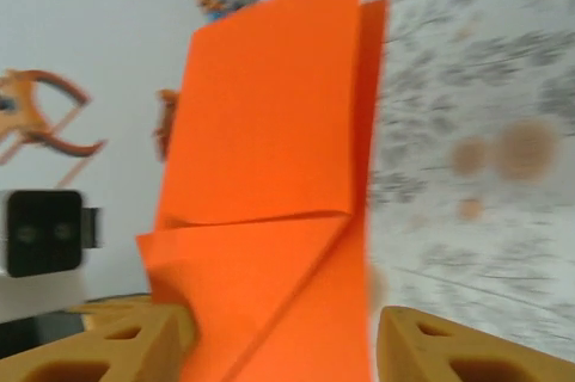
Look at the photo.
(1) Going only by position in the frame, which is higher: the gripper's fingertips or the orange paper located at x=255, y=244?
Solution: the orange paper located at x=255, y=244
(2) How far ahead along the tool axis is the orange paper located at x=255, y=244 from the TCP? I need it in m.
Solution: 0.066 meters
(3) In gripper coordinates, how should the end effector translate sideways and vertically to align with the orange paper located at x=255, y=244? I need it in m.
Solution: 0.008 meters to the left; 0.027 meters down
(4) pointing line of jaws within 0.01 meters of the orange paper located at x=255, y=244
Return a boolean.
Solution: false
